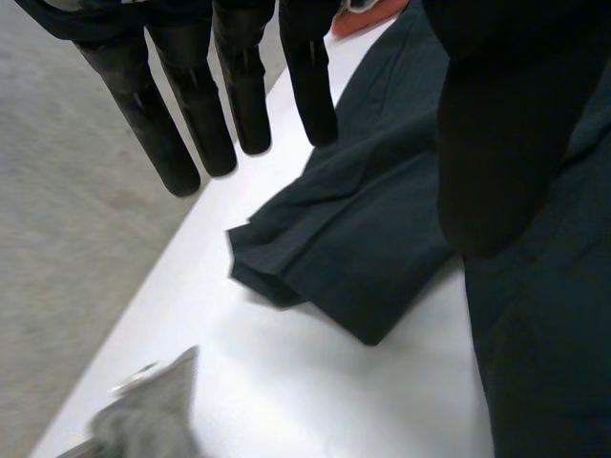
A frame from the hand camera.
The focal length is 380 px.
Which one is closer to the lens, point (197,211) or point (326,408), in this image?
Answer: point (326,408)
Tell me if point (172,239) is beyond 89cm from the camera.
Answer: no
Hey, which is nearer the camera, point (441,420) or point (58,165)?
Answer: point (441,420)
Tell me: point (175,372) or point (147,245), which is nearer the camera?
Answer: point (175,372)
